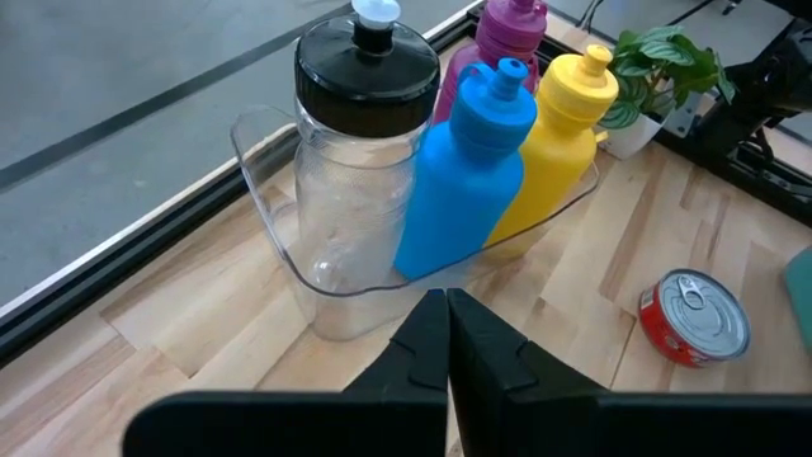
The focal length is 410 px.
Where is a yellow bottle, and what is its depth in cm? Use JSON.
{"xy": [576, 95], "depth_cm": 25.3}
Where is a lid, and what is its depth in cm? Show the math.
Location: (368, 62)
Opposite edges: (309, 114), (422, 39)
Span in the image = √((422 - 309)² + (114 - 39)²) = 136 px
Physical span ≈ 6.2 cm
Depth = focal length · physical span / span in the image = 410 · 6.2 / 136 = 18.7 cm
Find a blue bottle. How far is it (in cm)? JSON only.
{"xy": [470, 160], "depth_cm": 24.8}
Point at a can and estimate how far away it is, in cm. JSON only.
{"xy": [694, 323], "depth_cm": 35.4}
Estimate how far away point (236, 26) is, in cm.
184.8
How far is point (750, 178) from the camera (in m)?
0.51
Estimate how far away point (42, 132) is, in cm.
134.4
